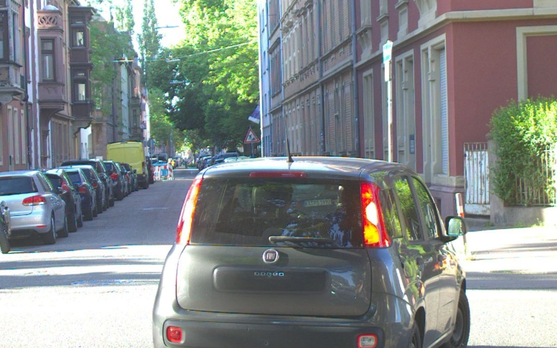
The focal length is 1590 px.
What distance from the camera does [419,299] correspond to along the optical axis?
363 inches

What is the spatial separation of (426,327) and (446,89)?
2383cm

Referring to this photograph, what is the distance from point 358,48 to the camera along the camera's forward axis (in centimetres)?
5153

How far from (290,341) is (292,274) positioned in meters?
0.39

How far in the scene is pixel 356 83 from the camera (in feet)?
171

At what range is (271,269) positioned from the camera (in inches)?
366

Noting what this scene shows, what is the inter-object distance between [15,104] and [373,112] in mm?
17263

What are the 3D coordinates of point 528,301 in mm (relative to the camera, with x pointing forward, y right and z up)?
(15618, 2445, -1235)

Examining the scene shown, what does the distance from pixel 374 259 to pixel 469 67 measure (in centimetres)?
2161

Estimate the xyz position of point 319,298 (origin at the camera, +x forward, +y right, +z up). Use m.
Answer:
(9.22, 0.24, -0.72)

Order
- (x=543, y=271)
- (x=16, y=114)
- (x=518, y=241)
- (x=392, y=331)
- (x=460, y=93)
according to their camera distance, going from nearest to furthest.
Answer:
(x=392, y=331), (x=543, y=271), (x=518, y=241), (x=460, y=93), (x=16, y=114)

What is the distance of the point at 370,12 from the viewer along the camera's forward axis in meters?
47.4

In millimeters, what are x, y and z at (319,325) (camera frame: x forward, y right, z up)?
(9169, 234, -870)

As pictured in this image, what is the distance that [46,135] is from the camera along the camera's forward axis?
2781 inches

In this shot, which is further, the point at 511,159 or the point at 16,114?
the point at 16,114

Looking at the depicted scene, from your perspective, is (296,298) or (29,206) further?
(29,206)

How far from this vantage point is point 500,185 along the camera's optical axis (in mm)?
29704

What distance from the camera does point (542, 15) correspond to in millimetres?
30229

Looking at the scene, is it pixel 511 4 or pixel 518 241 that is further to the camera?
pixel 511 4

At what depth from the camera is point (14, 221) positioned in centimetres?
2825

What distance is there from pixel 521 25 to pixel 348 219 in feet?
71.4

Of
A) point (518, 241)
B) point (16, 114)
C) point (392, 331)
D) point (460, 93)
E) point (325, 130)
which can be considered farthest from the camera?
point (325, 130)

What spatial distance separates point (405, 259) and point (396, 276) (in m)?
0.11
